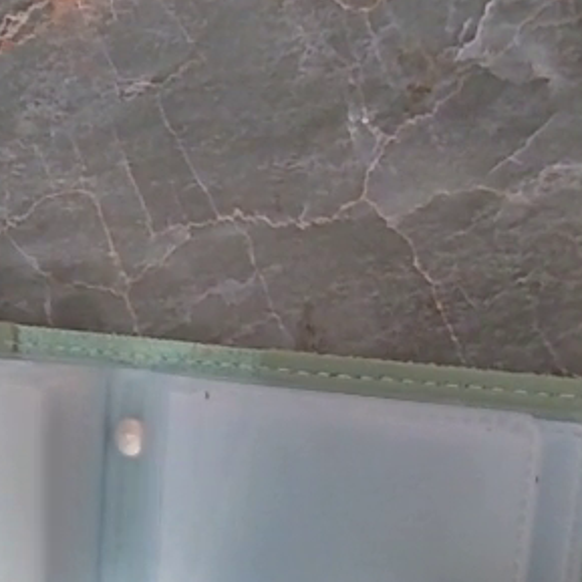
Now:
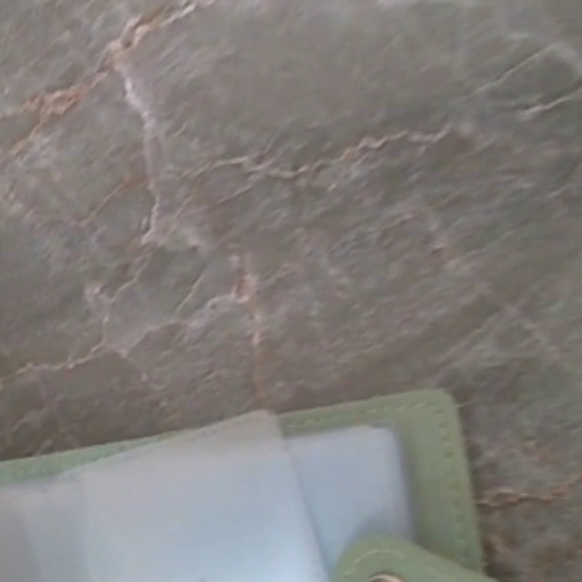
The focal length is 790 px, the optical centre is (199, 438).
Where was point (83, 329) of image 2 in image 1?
[334, 173]
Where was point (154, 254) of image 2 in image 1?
[471, 79]
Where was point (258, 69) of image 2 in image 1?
out of view
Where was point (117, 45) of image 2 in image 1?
out of view
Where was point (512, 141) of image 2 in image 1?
out of view
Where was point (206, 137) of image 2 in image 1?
out of view
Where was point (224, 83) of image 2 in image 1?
out of view
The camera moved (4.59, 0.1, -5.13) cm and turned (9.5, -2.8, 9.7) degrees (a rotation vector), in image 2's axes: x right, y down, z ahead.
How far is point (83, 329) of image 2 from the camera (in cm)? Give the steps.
Same point in image 1: (334, 173)
Lens distortion: small
Without the rotation = (334, 173) rotated by (-9.5, 2.8, -9.7) degrees = (333, 289)
Parallax in x = 333 - 83 = 250 px
Pixels from centre = 333 - 199 = 134 px
Depth = (focal length × move right - pixels from centre × move ahead) / parallax = (790 × 4.59 - 134 × (-5.13)) / 250 = (3626.1 - (-687.42)) / 250 = 4313.52 / 250 = 17.3 cm
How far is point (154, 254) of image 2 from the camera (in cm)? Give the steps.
Same point in image 1: (471, 79)
Lens distortion: small
Without the rotation = (471, 79) rotated by (-9.5, 2.8, -9.7) degrees = (445, 182)
Parallax in x = 445 - 154 = 291 px
Pixels from centre = 445 - 199 = 246 px
Depth = (focal length × move right - pixels from centre × move ahead) / parallax = (790 × 4.59 - 246 × (-5.13)) / 291 = (3626.1 - (-1261.98)) / 291 = 4888.08 / 291 = 16.8 cm
